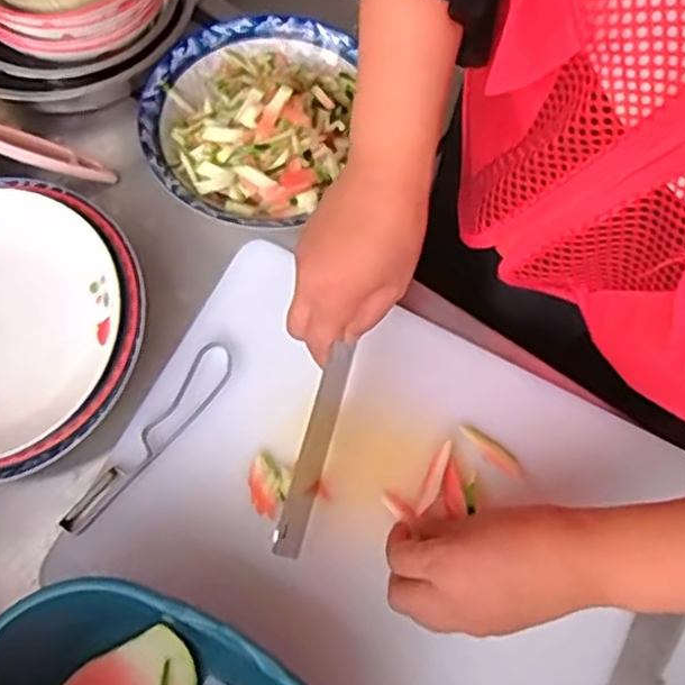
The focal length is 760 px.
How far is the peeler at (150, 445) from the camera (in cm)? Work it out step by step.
Edges: (227, 348), (76, 534)
Actual span ≈ 17.4 cm
Apparent span = √((227 − 76)² + (534 − 348)²) = 240 px
Depth = focal length × actual span ÷ apparent span = 760 × 17.4 ÷ 240 = 55.1 cm
